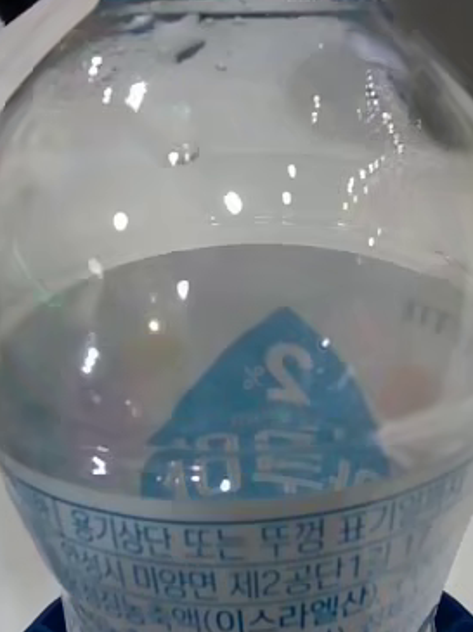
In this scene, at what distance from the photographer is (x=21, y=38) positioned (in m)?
0.823

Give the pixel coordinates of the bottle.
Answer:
[248,328]

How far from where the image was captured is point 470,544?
0.963 ft

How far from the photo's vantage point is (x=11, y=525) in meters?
0.401

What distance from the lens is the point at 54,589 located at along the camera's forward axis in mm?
361

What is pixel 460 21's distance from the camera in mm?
369

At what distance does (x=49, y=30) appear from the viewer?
2.658 ft
